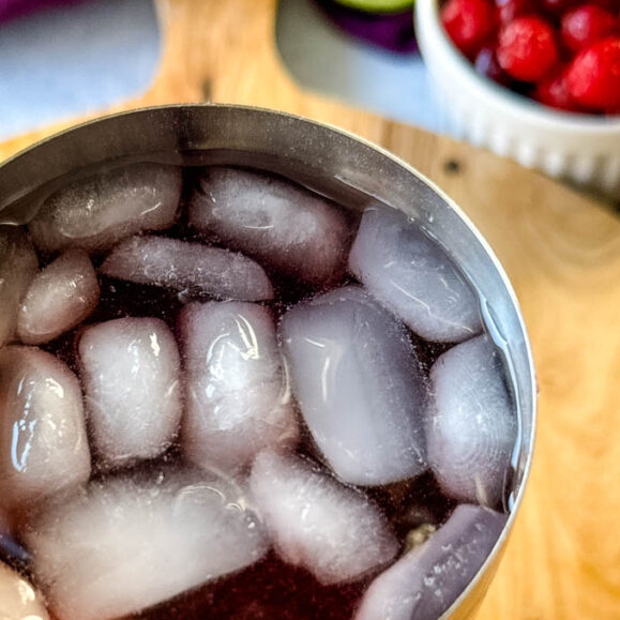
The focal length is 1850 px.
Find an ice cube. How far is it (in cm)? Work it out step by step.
Pixel: (140, 541)
Edges: (35, 568), (252, 513)
Size in pixels = √((252 − 35)² + (568 − 513)²) = 224 px
Physical size ≈ 3.0 cm
Depth = focal length × physical size ÷ size in pixels = 1850 × 3.0 ÷ 224 = 24.8 cm
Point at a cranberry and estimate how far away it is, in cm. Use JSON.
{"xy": [607, 73], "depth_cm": 34.8}
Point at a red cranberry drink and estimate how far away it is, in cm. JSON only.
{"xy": [196, 439], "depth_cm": 25.7}
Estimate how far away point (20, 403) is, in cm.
26.1
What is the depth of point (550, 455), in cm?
30.9
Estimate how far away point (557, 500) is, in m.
0.304
